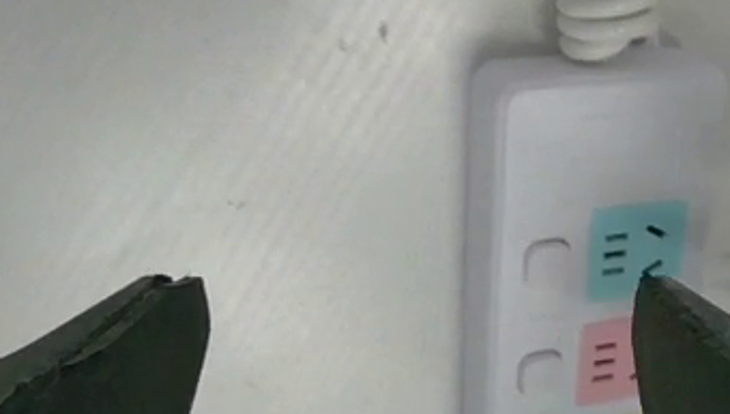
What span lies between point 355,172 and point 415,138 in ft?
0.07

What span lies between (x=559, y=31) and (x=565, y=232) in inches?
2.59

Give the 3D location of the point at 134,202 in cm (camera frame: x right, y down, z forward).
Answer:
(-7.2, -0.2, 29.5)

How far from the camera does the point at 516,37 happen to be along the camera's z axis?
0.985ft

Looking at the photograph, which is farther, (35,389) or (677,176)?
(677,176)

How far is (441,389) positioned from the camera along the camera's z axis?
1.142 ft

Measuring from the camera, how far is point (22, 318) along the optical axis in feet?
0.99

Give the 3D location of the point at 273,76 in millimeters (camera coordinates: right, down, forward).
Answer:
(-28, -41, 289)

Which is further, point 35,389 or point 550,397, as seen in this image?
point 550,397

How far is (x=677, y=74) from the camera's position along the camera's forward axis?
0.938 feet

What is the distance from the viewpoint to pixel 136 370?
0.12 meters

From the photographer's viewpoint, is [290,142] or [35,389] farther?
[290,142]

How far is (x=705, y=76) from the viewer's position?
288mm

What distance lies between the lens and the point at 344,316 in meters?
0.33

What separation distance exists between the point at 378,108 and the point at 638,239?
3.79 inches

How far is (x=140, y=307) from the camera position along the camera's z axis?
127 mm

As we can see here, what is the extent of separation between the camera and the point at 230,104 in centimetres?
28.9

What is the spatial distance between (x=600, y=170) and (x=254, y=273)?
11.8cm

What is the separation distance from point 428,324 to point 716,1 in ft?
0.49

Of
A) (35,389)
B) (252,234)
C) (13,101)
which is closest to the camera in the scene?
(35,389)

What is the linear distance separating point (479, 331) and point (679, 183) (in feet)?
0.27

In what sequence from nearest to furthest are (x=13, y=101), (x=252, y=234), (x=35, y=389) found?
1. (x=35, y=389)
2. (x=13, y=101)
3. (x=252, y=234)

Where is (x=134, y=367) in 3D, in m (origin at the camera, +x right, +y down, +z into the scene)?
(-0.030, 0.021, 0.123)
